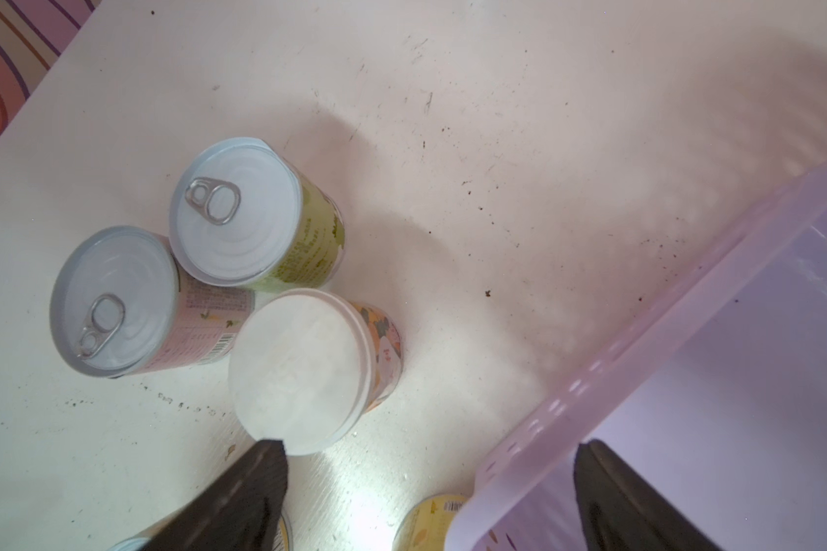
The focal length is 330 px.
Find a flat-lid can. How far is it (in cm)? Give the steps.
Pixel: (301, 367)
Edge pixels: (260, 309), (358, 420)
Apparent size = sqrt((358 - 260)**2 + (420 - 309)**2) = 148 px
Actual size ~ 6.4 cm
Depth = focal length * actual size / apparent size = 330 * 6.4 / 148 = 14.3 cm
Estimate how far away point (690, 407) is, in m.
0.188
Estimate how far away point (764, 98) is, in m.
0.212
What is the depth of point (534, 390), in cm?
19.9
